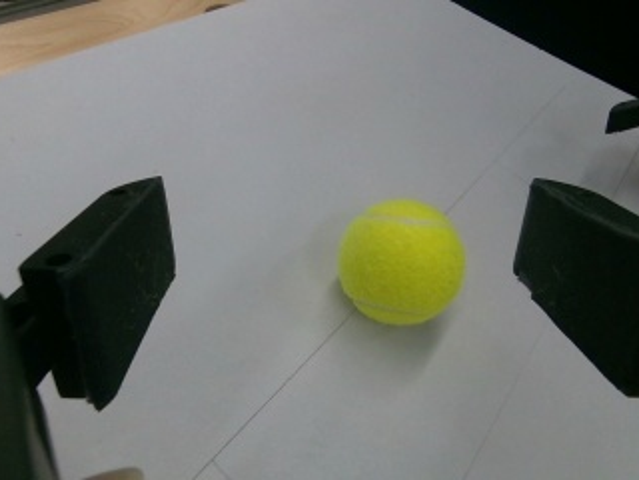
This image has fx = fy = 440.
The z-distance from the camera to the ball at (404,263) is 8.0 inches.
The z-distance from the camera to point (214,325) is 8.9 inches.
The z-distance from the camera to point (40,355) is 2.7 inches.
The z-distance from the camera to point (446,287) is 8.3 inches.
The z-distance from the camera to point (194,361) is 8.3 inches.
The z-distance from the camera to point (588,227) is 3.2 inches.
